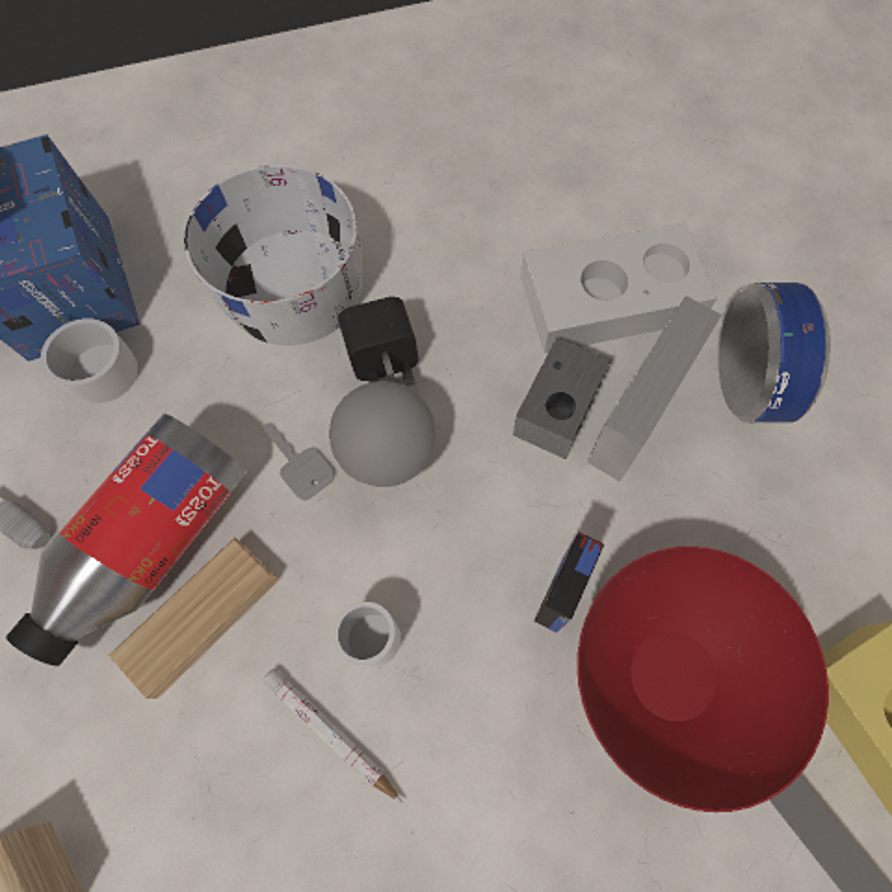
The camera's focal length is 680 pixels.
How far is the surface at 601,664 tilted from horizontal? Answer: approx. 48 degrees
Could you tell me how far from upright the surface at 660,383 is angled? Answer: approx. 90 degrees
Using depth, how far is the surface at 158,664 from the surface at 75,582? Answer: approx. 62 millimetres
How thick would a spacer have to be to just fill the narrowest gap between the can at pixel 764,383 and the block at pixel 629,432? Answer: approx. 17 millimetres
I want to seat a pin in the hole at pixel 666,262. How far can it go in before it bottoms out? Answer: approx. 11 millimetres
